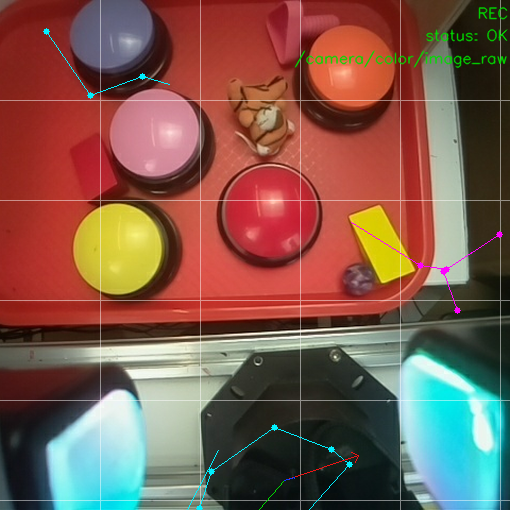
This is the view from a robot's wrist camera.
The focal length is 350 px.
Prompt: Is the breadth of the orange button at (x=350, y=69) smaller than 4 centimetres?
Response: No

